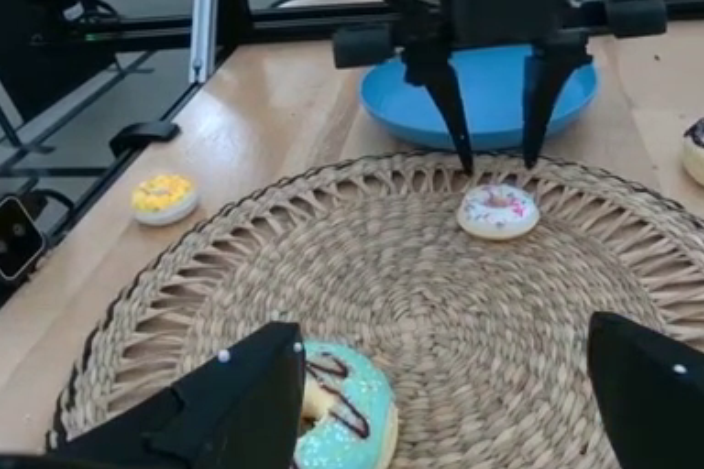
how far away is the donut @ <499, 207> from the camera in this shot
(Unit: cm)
35.7 cm.

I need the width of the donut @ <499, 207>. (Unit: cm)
4.9 cm.

